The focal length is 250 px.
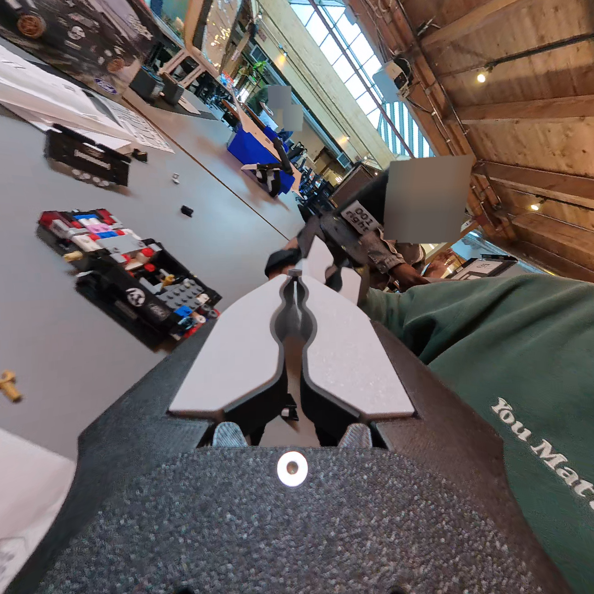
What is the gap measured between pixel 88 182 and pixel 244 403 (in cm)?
29.9

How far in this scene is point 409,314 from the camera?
47.5cm

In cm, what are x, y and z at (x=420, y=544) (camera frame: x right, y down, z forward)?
(2.0, 4.0, 4.0)

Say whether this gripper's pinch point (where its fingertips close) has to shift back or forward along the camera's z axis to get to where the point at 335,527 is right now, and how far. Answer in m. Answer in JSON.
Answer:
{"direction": "back", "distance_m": 0.102}

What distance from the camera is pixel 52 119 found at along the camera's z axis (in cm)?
25.4

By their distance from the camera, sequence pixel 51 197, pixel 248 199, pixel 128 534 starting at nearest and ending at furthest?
pixel 128 534 < pixel 51 197 < pixel 248 199

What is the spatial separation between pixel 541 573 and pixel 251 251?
42.9 centimetres

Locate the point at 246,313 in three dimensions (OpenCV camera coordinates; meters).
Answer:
(-0.020, 0.007, 0.097)

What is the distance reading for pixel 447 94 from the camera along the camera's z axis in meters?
4.237

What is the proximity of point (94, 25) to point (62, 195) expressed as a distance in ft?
1.066

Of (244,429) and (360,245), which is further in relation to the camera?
(360,245)

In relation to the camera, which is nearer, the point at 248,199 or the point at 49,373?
the point at 49,373

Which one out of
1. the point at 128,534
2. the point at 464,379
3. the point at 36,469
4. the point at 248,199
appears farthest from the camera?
the point at 248,199

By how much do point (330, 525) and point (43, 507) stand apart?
12.2 cm

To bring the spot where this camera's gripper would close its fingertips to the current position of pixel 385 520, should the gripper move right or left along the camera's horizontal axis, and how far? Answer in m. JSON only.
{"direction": "right", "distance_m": 0.016}

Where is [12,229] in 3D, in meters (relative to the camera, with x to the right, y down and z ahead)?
(-0.185, -0.044, 0.162)

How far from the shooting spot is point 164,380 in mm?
70

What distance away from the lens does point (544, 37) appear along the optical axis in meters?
2.619

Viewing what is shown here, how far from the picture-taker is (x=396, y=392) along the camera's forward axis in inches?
2.70

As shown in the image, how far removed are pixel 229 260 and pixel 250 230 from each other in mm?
176

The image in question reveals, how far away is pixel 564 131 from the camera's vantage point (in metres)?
3.090

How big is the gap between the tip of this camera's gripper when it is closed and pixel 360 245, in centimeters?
17.3

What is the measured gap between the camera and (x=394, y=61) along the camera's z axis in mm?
3729

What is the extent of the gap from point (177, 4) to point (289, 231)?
233.21 inches

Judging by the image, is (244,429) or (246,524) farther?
(244,429)

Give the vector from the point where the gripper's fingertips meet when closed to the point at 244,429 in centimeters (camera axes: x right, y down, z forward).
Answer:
(-1.4, 4.6, -7.4)

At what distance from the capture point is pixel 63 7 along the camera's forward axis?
315mm
